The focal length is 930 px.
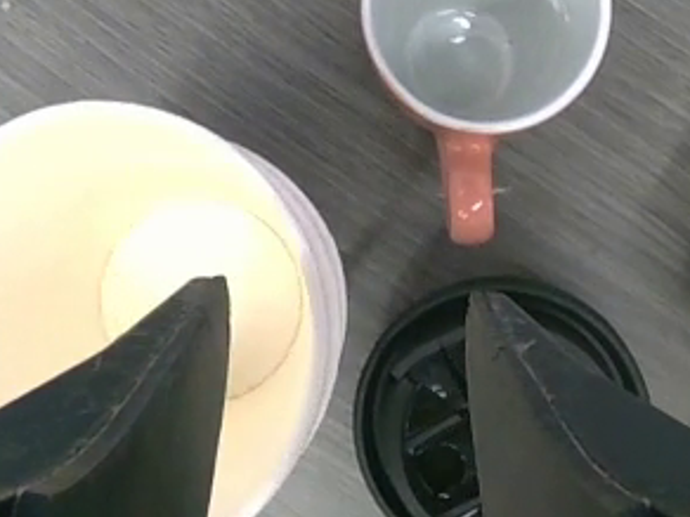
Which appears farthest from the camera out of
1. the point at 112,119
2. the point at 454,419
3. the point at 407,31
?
the point at 407,31

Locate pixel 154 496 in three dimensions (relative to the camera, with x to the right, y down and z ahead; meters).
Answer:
(-0.019, 0.024, 0.097)

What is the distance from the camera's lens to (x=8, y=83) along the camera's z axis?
33.9cm

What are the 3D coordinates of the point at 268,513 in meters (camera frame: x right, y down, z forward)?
(-0.028, 0.091, 0.340)

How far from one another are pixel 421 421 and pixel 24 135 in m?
0.14

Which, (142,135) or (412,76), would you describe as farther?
(412,76)

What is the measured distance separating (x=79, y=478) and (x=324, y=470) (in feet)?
0.90

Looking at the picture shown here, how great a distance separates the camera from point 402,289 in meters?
0.34

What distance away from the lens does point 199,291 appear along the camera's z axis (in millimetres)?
139

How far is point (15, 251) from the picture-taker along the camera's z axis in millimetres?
212

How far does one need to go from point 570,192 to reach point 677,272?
0.158ft

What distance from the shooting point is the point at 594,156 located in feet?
1.09

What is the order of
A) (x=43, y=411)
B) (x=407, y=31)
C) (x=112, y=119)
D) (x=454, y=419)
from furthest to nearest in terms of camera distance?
(x=407, y=31), (x=454, y=419), (x=112, y=119), (x=43, y=411)

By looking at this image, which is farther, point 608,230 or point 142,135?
point 608,230

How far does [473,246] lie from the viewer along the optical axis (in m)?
0.34

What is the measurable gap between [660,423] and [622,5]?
0.27 metres

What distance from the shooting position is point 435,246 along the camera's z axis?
33.6 centimetres

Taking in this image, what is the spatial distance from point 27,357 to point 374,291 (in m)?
0.14

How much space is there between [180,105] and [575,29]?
0.481 feet

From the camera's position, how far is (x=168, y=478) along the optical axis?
0.10 m

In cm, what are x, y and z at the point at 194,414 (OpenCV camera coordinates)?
(-1.9, 2.0, 11.9)

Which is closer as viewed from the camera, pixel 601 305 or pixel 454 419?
pixel 454 419

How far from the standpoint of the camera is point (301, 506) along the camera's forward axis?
34.0cm
